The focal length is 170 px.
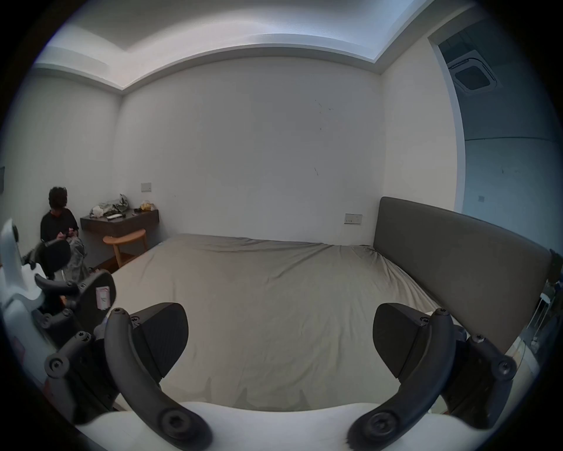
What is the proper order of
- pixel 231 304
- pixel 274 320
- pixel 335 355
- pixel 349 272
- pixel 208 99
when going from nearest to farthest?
pixel 335 355 < pixel 274 320 < pixel 231 304 < pixel 349 272 < pixel 208 99

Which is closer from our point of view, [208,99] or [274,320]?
[274,320]

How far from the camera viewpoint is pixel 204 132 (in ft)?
4.261

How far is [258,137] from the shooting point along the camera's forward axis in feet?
4.311

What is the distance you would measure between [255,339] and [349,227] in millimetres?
1293

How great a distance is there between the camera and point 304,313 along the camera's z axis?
0.663m

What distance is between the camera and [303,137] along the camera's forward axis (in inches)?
51.43

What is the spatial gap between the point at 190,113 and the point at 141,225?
1196mm

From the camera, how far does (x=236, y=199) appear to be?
1456 mm

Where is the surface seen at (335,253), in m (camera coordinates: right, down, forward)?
(0.438, 0.230, 1.310)

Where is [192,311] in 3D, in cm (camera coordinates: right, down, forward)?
(-38.9, 37.3, 59.9)

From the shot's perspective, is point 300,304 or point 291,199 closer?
point 300,304

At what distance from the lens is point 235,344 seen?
477 mm

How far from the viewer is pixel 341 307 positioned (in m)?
0.697

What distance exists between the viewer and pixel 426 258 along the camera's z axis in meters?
0.753

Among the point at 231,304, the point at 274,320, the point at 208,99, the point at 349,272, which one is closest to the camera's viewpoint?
the point at 274,320

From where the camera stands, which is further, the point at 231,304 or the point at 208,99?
the point at 208,99

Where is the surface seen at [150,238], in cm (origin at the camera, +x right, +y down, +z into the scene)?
(-156.2, 15.2, 158.0)

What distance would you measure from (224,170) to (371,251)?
1.540m

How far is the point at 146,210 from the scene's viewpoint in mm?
1370

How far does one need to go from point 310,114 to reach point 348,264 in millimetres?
1295

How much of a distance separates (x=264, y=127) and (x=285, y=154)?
30.7 centimetres

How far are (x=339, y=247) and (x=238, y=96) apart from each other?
1.687m
